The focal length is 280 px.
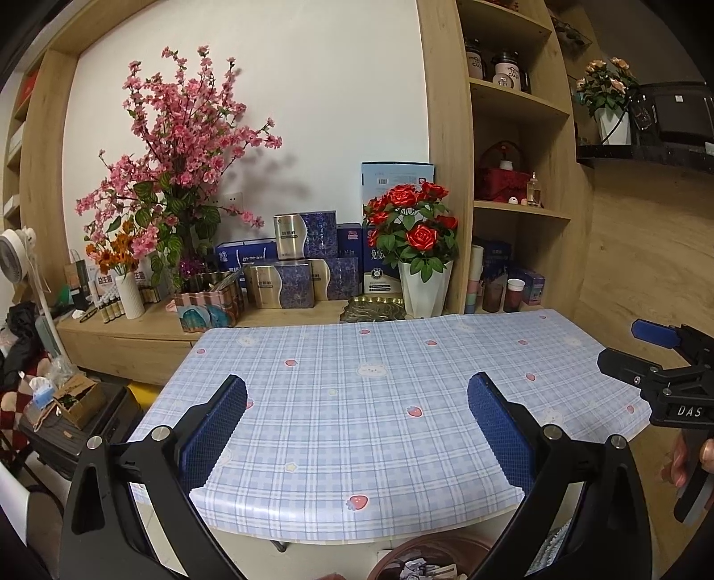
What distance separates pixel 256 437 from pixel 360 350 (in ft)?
1.111

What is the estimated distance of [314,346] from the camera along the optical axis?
692 mm

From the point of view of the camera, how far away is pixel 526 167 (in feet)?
2.923

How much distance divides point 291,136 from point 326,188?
26.9 cm

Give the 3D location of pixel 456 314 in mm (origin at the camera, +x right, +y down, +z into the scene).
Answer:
(319, 57, 822)

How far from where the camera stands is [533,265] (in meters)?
0.957

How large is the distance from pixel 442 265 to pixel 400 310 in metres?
0.273

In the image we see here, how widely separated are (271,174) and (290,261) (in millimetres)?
390

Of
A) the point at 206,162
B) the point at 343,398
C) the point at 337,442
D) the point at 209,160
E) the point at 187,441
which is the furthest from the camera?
the point at 206,162

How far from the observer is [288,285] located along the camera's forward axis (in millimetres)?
949

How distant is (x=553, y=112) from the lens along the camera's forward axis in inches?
23.11

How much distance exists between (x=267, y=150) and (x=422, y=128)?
24.86 inches

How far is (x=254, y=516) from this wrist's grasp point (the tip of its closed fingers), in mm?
341

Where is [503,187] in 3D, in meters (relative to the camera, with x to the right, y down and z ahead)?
(0.547, -0.402, 0.850)

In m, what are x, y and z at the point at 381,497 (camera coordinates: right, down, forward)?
(0.037, 0.282, 0.310)

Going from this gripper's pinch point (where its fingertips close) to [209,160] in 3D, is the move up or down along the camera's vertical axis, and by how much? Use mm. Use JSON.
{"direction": "up", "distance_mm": 387}

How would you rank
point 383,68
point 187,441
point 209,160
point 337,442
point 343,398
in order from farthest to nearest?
point 383,68, point 209,160, point 343,398, point 337,442, point 187,441

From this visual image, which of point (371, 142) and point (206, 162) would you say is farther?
point (371, 142)

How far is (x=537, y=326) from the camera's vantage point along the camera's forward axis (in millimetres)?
732

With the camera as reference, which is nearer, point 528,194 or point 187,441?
point 187,441

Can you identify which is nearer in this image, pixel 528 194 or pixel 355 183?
pixel 528 194

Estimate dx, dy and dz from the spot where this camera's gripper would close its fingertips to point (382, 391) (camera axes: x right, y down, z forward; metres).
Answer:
(0.055, 0.157, 0.397)

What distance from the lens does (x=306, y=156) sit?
97.5 cm

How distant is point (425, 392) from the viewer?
0.519m

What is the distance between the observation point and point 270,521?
271mm

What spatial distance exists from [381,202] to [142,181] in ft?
2.746

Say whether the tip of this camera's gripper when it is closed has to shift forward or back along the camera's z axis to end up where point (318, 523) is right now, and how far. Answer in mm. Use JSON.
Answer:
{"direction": "forward", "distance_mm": 145}
